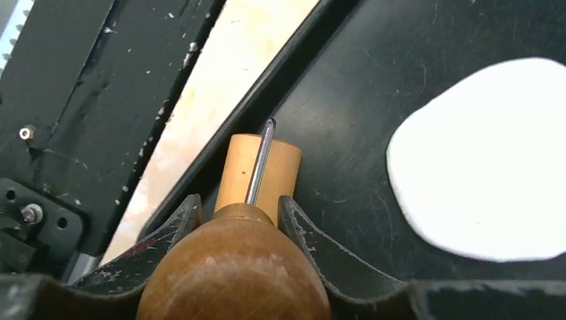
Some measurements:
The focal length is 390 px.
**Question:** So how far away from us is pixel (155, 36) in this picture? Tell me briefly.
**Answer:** 24.5 cm, roughly.

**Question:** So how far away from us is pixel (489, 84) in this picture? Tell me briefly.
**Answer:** 23.1 cm, roughly.

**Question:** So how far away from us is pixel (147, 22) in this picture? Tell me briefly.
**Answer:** 24.5 cm, roughly.

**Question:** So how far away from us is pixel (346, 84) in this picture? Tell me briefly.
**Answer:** 23.9 cm, roughly.

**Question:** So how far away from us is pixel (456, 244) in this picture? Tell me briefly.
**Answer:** 22.6 cm, roughly.

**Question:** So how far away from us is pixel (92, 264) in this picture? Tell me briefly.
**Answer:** 24.1 cm, roughly.

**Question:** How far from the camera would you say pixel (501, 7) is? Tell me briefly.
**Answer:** The camera is 23.6 cm from pixel (501, 7).

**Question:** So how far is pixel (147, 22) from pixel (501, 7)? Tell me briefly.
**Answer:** About 21.9 cm.

